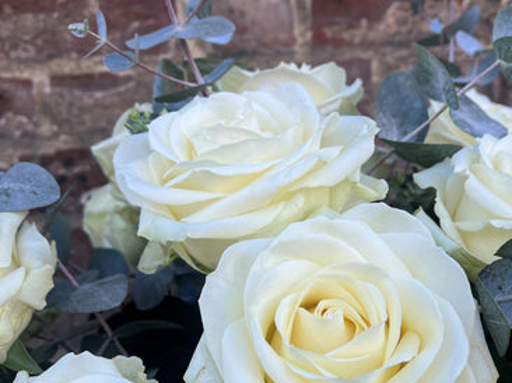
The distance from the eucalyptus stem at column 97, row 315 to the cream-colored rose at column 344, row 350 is 6 in.
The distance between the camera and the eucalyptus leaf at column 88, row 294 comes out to 17 in.
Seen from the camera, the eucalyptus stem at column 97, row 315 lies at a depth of 18 in.
